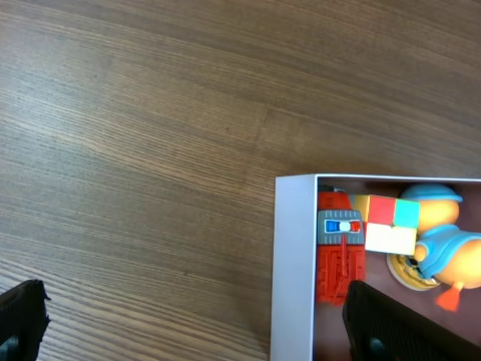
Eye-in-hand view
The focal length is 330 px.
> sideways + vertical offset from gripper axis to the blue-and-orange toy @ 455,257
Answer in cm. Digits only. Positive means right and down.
[22.4, 11.0]
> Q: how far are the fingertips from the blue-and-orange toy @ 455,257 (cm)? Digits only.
29.2
